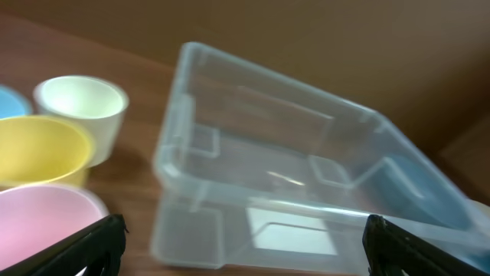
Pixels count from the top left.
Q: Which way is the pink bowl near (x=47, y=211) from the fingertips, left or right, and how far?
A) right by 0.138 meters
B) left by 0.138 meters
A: B)
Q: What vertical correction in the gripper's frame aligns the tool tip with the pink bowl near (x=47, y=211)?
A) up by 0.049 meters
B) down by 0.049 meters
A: B)
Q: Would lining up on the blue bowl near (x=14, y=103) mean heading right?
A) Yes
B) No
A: B)
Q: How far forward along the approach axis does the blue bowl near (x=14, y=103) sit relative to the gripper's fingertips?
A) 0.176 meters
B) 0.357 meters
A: A)
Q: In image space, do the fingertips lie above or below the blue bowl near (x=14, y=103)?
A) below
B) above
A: A)
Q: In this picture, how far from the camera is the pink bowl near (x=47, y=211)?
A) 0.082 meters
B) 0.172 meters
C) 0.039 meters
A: B)
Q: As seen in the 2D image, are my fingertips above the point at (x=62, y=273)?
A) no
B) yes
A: B)
